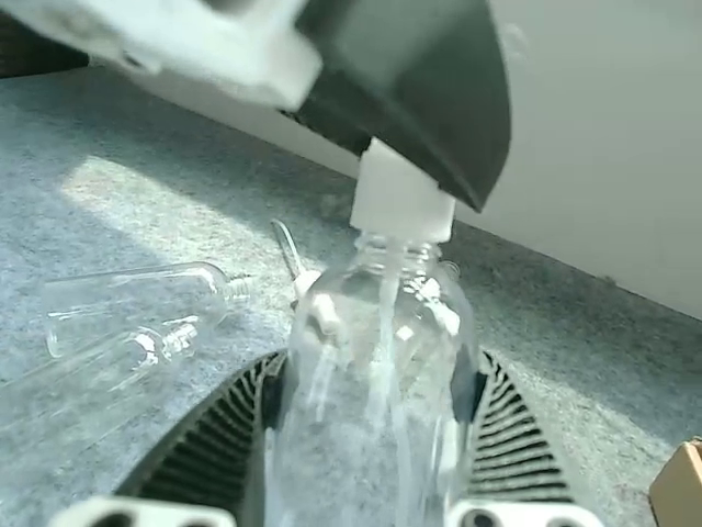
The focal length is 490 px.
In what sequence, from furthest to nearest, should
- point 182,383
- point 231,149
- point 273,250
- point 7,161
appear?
1. point 231,149
2. point 7,161
3. point 273,250
4. point 182,383

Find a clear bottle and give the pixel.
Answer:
(378, 318)

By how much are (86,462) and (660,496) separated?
0.276 meters

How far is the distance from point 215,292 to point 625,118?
0.341m

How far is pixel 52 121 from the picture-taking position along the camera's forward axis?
1.714 feet

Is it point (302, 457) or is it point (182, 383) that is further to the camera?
point (182, 383)

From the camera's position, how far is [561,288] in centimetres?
42.6

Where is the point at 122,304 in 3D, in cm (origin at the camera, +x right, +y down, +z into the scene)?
(-14.7, 2.5, 30.1)

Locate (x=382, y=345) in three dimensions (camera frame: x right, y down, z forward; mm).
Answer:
(4, 17, 101)

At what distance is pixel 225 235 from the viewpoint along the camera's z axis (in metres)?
0.400

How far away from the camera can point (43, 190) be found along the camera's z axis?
40.4cm

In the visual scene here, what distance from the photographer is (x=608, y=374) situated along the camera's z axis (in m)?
0.341

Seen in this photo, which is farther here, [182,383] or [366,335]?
[182,383]

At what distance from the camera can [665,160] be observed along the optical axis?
0.392 meters

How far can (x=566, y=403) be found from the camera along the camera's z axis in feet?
1.014

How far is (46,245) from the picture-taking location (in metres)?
0.345

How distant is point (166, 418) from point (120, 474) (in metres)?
0.033

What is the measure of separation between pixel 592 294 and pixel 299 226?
260 mm
